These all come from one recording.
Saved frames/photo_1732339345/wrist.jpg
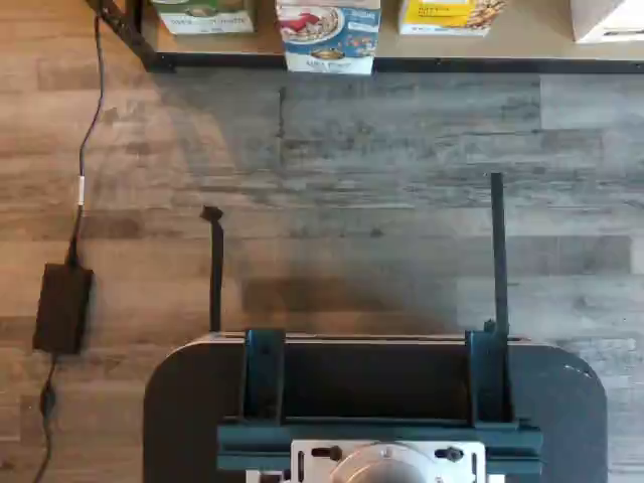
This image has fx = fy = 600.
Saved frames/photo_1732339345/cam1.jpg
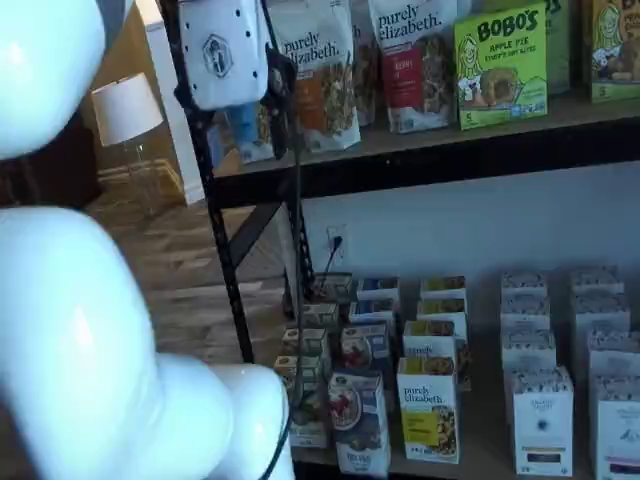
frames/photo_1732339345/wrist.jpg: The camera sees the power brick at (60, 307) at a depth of 0.99m.
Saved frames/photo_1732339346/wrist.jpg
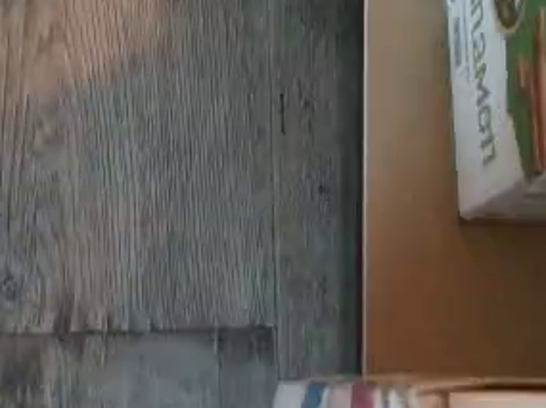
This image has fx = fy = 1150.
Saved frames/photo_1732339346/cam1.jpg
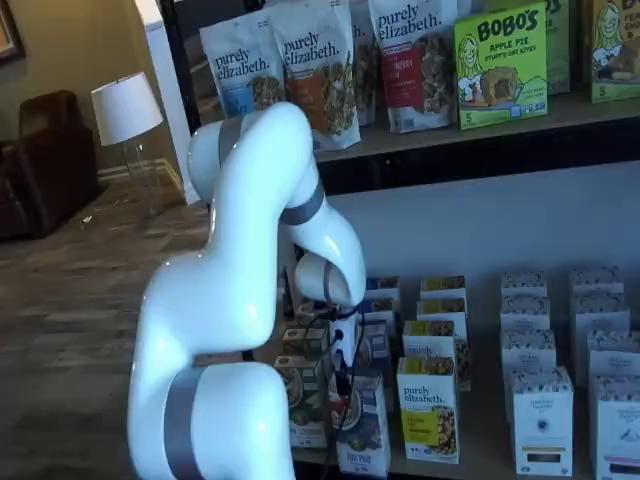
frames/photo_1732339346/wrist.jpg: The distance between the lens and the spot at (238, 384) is 0.44m.
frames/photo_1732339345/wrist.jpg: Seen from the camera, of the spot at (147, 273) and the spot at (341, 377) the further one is the spot at (147, 273).
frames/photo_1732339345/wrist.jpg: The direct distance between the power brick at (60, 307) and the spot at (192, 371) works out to 0.46m.
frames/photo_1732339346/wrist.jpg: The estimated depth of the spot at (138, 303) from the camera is 0.44m.
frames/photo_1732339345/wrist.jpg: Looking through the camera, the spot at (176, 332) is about 1.00m away.
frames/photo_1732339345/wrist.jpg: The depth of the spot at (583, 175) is 1.00m.
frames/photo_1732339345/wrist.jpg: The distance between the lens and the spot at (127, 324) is 1.00m.
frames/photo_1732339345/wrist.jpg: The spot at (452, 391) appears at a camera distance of 0.65m.
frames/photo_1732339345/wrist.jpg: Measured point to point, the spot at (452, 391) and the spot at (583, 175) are 0.53m apart.
